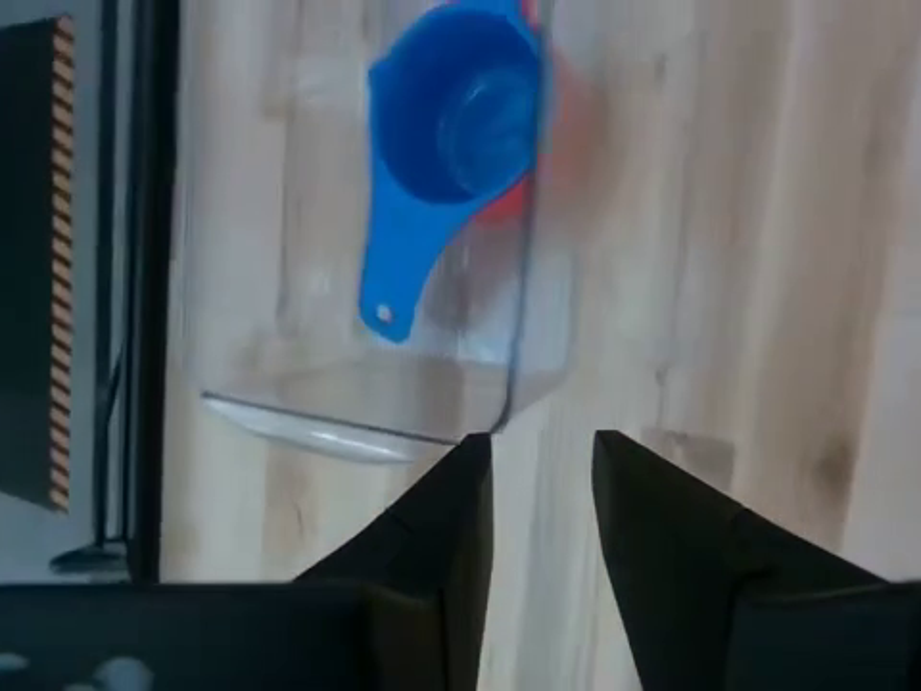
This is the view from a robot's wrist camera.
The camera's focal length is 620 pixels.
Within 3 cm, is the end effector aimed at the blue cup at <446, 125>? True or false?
False

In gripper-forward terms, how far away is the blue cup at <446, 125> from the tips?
The blue cup at <446, 125>: 7.8 in.

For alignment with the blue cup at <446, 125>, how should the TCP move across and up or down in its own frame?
The gripper should go 1.0 in to the left and 2.2 in up.

